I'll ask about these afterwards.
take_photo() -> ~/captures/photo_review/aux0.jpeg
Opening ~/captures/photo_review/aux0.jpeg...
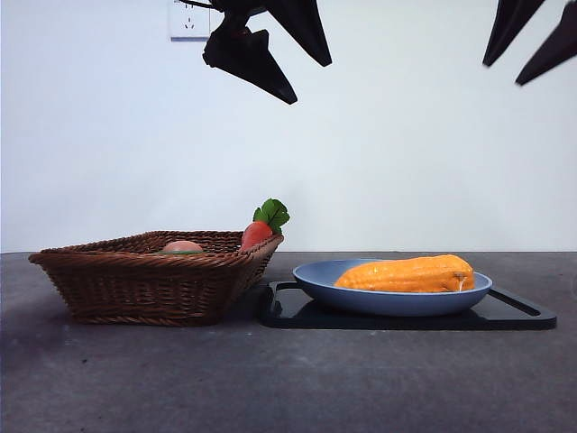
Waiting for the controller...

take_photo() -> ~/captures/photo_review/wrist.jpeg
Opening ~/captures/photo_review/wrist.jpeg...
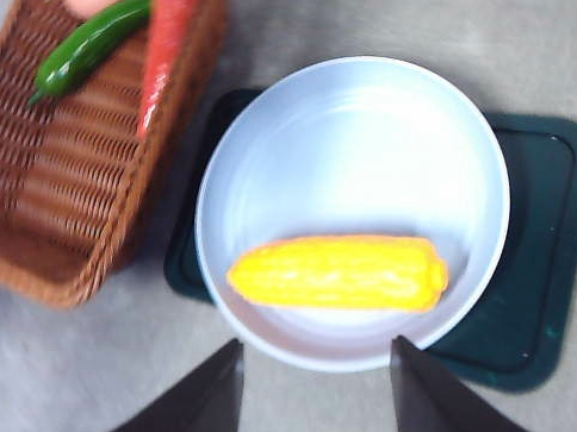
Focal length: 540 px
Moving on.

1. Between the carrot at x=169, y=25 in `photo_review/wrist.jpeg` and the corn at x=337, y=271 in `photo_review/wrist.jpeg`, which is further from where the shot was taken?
carrot
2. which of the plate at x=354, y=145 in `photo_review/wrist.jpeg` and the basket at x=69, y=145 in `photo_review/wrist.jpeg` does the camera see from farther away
basket
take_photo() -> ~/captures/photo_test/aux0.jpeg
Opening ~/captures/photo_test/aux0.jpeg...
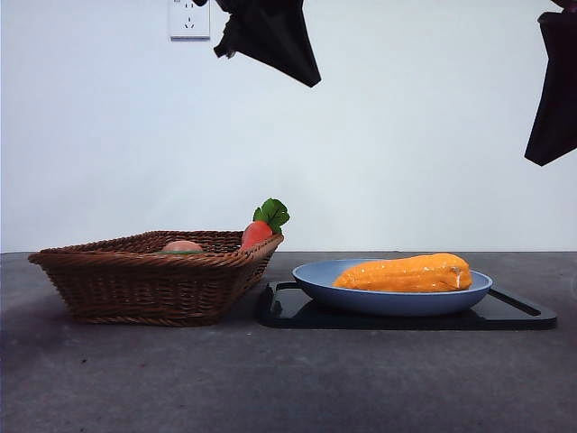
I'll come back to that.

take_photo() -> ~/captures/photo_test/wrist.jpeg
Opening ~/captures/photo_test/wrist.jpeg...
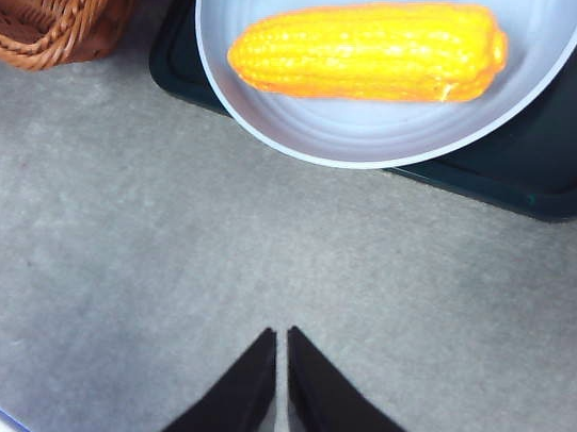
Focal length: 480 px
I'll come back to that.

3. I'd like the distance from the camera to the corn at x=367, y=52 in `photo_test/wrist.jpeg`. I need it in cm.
22.1
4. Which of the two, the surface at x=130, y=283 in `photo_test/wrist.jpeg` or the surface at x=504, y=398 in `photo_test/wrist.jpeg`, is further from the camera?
surface at x=130, y=283 in `photo_test/wrist.jpeg`
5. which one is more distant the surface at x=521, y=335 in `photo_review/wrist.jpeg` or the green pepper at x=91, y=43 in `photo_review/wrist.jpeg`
green pepper at x=91, y=43 in `photo_review/wrist.jpeg`
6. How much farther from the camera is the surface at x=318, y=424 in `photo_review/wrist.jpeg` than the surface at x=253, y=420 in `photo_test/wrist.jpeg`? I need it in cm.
25.1
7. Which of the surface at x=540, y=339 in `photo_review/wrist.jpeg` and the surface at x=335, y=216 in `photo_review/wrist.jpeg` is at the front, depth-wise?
surface at x=540, y=339 in `photo_review/wrist.jpeg`
